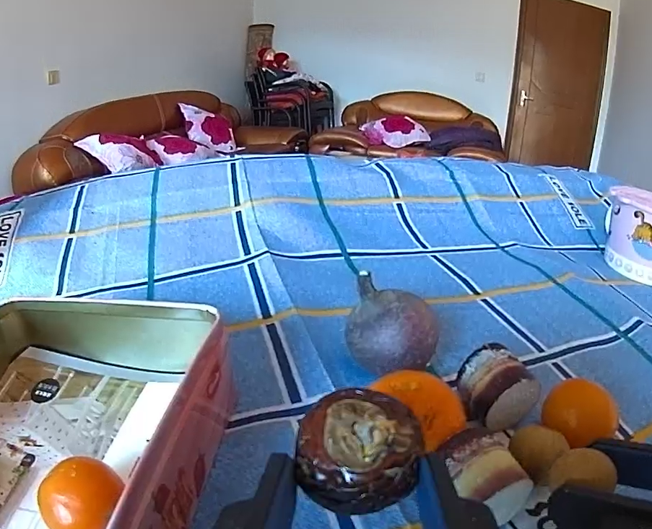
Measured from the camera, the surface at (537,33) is 3414 mm away.
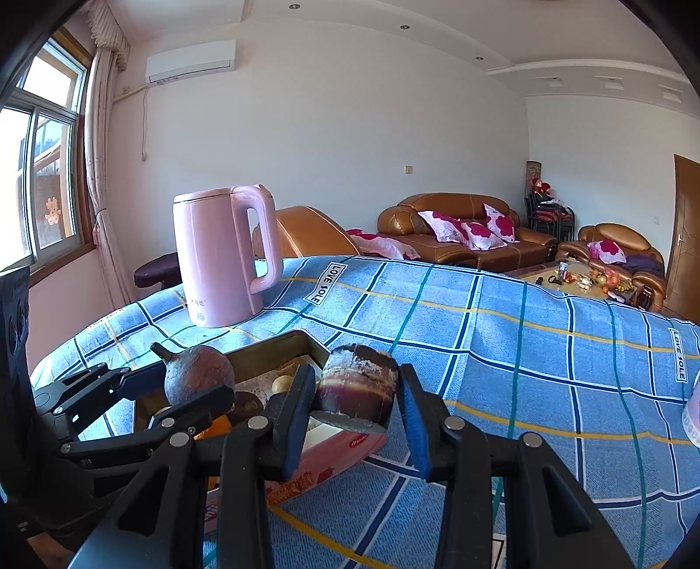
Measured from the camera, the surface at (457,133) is 2576 mm away.
